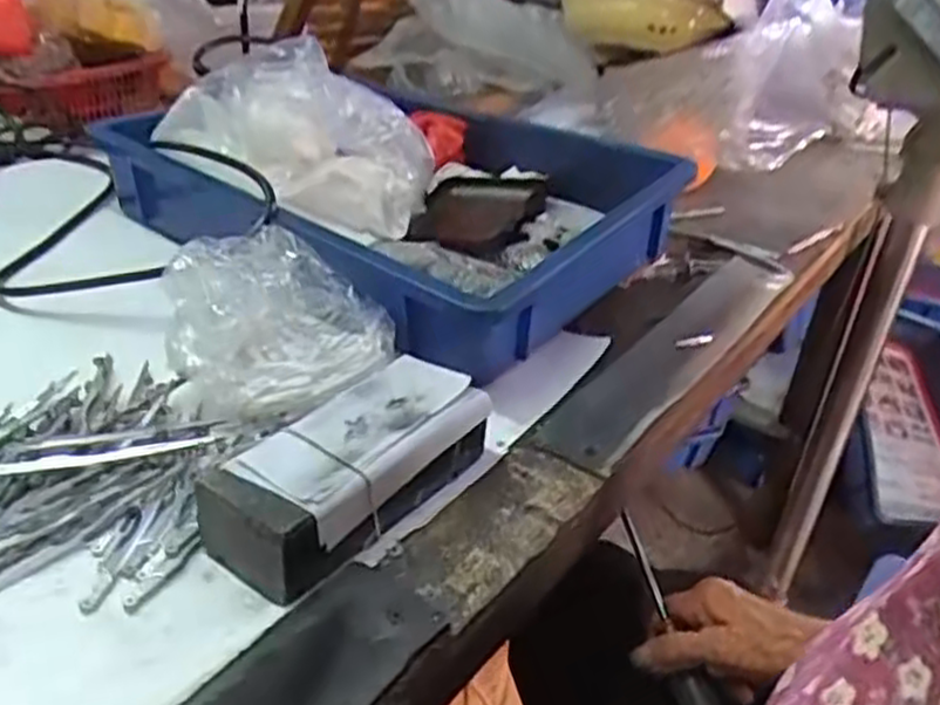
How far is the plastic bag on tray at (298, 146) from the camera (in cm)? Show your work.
Edges: (187, 88), (421, 208)
Physical size ≈ 20.6 cm
Size in pixels = √((421 - 187)² + (208 - 88)²) = 263 px
Focal length ≈ 860 px
Depth = focal length × physical size / size in pixels = 860 × 20.6 / 263 = 67.4 cm
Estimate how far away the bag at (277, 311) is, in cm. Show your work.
Edges: (166, 330), (394, 328)
Physical size ≈ 13.9 cm
Size in pixels = √((394 - 166)² + (330 - 328)²) = 228 px
Depth = focal length × physical size / size in pixels = 860 × 13.9 / 228 = 52.4 cm
